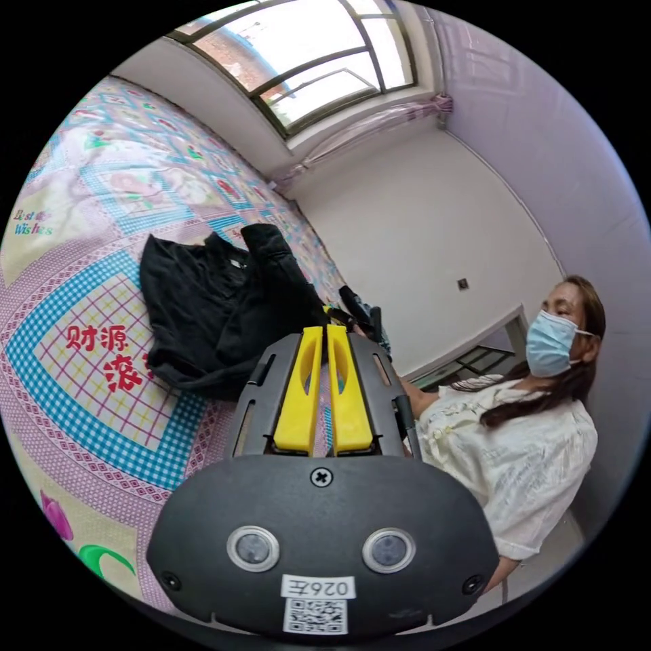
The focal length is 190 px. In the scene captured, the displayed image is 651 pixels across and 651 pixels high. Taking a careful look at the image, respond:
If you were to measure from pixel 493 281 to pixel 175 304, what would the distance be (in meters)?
2.05

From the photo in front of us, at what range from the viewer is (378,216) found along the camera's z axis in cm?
160.6

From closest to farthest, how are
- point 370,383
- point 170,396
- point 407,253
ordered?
point 370,383, point 170,396, point 407,253

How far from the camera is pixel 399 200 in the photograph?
60.31 inches

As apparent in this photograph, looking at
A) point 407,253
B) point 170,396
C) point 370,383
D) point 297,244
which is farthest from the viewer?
point 407,253

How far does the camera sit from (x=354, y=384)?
8.4 centimetres

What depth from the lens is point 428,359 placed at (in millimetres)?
1502

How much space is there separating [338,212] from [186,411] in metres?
2.04

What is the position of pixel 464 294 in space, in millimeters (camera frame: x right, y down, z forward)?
(1179, -316, 1388)

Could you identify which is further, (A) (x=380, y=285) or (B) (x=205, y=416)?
(A) (x=380, y=285)

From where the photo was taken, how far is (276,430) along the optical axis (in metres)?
0.07

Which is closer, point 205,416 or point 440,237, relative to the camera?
point 205,416

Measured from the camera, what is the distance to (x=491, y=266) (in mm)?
1297

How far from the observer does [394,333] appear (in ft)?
5.22

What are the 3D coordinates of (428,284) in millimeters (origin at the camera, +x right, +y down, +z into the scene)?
(864, -402, 1487)

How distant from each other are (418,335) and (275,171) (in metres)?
2.04

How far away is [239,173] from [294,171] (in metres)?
0.84

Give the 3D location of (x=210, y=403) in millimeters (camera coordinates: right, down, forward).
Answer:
(-160, 98, 218)

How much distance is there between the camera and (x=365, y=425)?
6.7 cm

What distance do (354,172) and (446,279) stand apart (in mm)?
1495

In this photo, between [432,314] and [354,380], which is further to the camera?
[432,314]

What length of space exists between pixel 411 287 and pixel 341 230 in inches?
34.22

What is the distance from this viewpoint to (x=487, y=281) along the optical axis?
1316 mm
